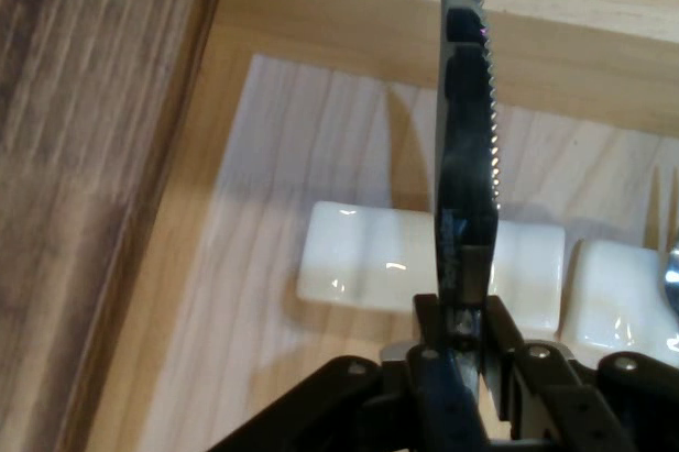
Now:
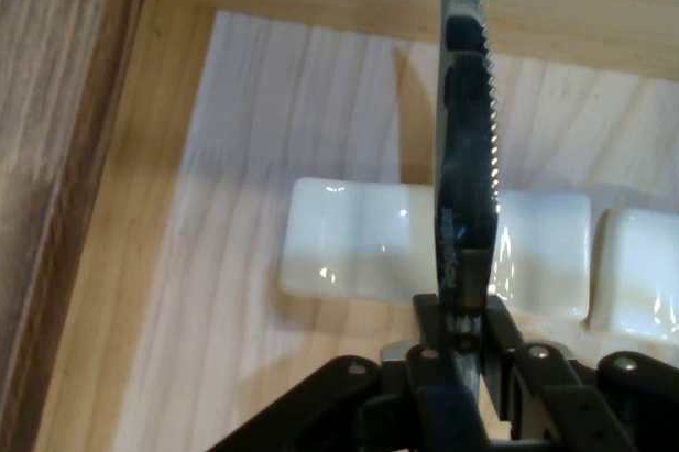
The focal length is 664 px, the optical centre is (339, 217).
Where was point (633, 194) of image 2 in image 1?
[603, 227]
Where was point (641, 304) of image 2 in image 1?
[604, 321]
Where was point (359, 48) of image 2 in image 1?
[373, 93]
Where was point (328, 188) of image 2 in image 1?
[342, 211]
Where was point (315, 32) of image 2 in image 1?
[336, 77]
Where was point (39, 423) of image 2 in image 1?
[102, 397]
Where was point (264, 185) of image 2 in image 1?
[287, 205]
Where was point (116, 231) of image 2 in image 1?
[156, 240]
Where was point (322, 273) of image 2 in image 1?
[334, 283]
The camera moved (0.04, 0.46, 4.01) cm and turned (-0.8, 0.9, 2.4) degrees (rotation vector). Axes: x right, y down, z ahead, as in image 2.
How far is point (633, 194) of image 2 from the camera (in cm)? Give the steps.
Same point in image 1: (603, 227)
Lens distortion: small
Corrected for the turn = (603, 227) rotated by (0.8, -0.9, -2.4) degrees = (591, 207)
Shift in x = 591 - 633 = -42 px
Pixels from centre = 591 - 339 = 252 px
Depth = (focal length * move right - pixels from centre * move ahead) / shift = (664 * 0.04 - 252 * 4.01) / (-42) = (26.56 - 1010.52) / (-42) = -983.96 / (-42) = 23.4 cm
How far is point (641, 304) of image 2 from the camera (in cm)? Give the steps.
Same point in image 1: (604, 321)
Lens distortion: small
Corrected for the turn = (604, 321) rotated by (0.8, -0.9, -2.4) degrees = (595, 300)
Shift in x = 595 - 641 = -46 px
Pixels from centre = 595 - 339 = 256 px
Depth = (focal length * move right - pixels from centre * move ahead) / shift = (664 * 0.04 - 256 * 4.01) / (-46) = (26.56 - 1026.56) / (-46) = -1000 / (-46) = 21.7 cm
